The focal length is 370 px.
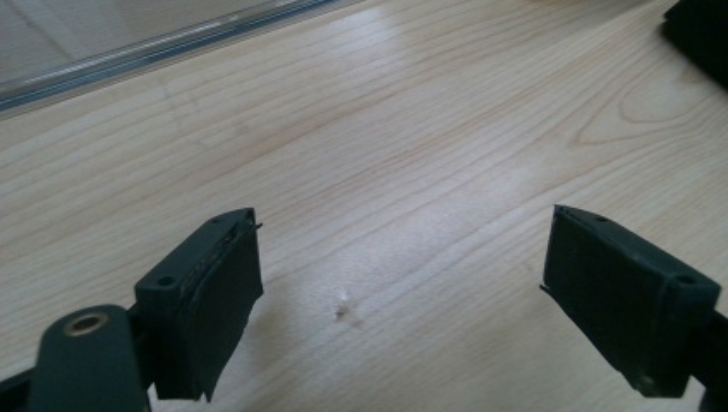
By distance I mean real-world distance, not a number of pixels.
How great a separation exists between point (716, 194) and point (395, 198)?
125 mm

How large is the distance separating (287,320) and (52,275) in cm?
7.8

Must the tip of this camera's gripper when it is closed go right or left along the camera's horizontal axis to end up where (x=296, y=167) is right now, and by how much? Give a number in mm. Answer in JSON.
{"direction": "left", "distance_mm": 35}

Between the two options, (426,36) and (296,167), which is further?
(426,36)

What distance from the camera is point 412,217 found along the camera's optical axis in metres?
0.134

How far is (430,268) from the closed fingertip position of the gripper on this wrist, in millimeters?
22

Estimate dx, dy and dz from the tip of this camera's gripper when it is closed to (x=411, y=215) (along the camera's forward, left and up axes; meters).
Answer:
(0.021, -0.007, 0.004)

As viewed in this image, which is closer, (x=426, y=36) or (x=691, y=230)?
(x=691, y=230)

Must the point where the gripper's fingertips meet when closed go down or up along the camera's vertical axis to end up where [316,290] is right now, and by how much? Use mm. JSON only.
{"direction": "down", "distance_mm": 20}

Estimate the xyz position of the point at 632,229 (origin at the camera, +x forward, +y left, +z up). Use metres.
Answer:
(0.135, -0.098, -0.008)

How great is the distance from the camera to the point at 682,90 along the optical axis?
16.8 cm

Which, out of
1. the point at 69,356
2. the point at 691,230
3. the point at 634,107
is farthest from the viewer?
the point at 634,107

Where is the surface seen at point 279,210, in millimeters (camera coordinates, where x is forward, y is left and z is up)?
(133, 30, -1)

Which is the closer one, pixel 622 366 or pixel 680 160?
pixel 622 366

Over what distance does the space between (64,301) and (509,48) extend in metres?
0.202

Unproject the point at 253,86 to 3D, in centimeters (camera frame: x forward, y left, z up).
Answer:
(15.8, 4.7, 5.1)

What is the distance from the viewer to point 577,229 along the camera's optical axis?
84mm

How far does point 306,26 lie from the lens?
6.94 inches

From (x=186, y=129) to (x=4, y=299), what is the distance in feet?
0.259

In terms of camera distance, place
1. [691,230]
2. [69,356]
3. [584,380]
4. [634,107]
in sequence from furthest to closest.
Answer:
[634,107] → [691,230] → [584,380] → [69,356]

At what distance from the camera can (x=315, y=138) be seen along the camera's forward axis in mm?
148

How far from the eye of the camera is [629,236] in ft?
0.253

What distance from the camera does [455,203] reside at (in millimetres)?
137

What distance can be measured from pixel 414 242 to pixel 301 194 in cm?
4.4

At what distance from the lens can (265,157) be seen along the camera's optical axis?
5.61 inches

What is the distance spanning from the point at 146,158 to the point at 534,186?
14.8 cm

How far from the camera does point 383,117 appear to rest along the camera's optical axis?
0.504 ft
